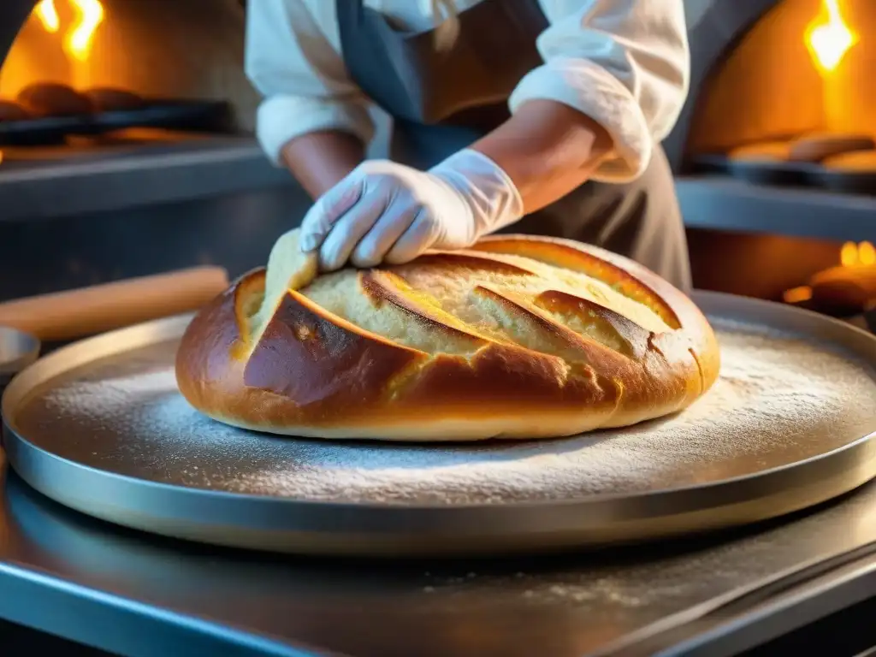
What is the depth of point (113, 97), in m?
3.051
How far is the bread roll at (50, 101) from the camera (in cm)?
283.6
